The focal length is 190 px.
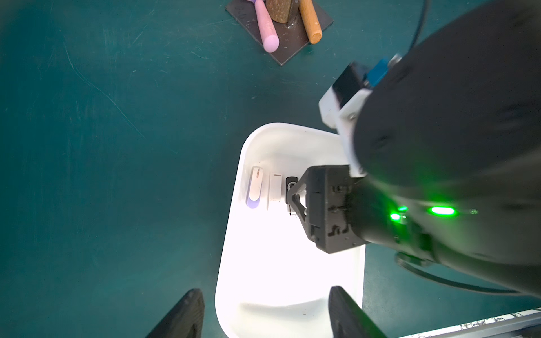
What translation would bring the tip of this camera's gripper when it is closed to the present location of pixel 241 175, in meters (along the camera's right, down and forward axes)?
(-0.032, -0.052, 0.130)

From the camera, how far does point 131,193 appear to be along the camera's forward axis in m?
0.267

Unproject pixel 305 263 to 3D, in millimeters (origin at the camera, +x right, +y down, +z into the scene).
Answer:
(54, 117, 274)

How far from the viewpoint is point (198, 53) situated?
1.024ft

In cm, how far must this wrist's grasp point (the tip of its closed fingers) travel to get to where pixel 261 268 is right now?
18.6

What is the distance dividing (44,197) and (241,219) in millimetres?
267

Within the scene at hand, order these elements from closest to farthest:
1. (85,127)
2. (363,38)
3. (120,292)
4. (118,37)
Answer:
(120,292)
(85,127)
(118,37)
(363,38)

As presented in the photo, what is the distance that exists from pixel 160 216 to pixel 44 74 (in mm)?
268

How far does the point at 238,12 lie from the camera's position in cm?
32.8

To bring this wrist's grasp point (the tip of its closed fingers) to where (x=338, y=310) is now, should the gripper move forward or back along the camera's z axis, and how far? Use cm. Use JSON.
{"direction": "back", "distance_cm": 1.7}

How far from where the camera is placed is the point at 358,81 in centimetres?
15.3

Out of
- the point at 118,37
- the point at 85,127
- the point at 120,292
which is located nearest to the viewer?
the point at 120,292

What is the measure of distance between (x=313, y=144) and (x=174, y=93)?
228 mm

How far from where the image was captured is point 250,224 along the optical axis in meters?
0.274

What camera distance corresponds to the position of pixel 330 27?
0.350 meters

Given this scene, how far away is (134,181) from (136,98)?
12.1 cm

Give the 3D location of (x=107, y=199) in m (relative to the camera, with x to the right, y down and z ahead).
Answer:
(-0.223, 0.029, 0.263)

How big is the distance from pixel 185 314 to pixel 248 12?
1.338 ft

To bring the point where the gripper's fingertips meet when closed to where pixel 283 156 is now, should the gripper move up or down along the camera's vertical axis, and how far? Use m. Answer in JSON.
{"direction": "up", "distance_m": 0.079}

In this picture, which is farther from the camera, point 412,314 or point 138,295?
point 412,314

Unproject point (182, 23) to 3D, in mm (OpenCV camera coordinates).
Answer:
(-144, -242, 318)

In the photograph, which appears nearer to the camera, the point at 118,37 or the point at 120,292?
the point at 120,292

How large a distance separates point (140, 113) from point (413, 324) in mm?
501

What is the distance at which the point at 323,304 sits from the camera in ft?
0.871

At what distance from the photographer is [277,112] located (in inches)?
12.21

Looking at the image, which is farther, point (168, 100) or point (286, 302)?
point (168, 100)

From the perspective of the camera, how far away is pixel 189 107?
11.62 inches
